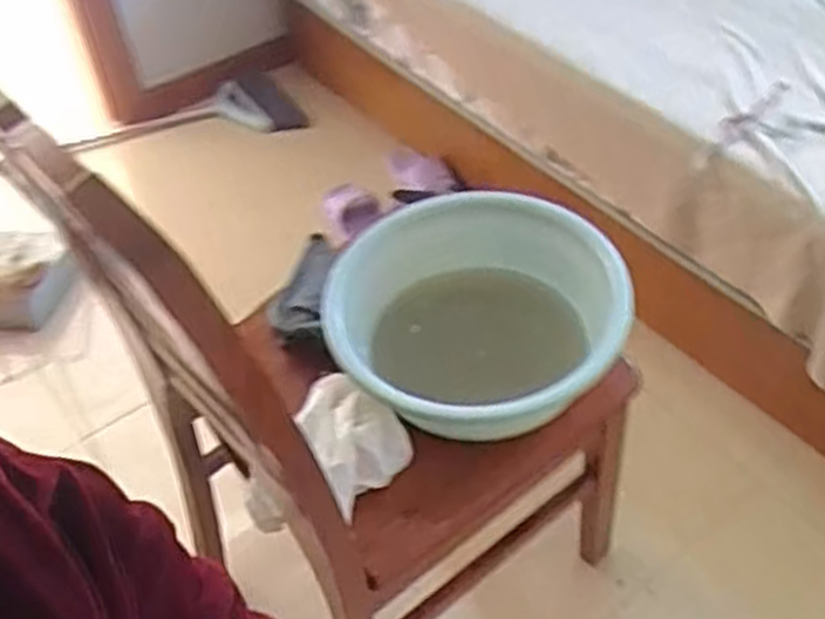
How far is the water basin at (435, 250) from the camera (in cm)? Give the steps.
Opposite edges: (320, 315), (635, 315)
Actual size ≈ 36.2 cm
Size in the image = 635 − 320 = 315 px
Focal length ≈ 930 px
Depth = focal length × actual size / size in the image = 930 × 36.2 / 315 = 106.9 cm
